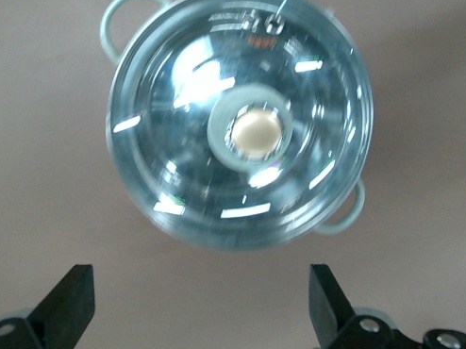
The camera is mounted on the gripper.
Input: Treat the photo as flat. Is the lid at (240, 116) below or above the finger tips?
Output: above
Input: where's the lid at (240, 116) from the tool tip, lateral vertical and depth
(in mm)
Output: 21 right / 65 up / 124 forward
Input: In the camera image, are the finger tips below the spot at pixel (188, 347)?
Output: no
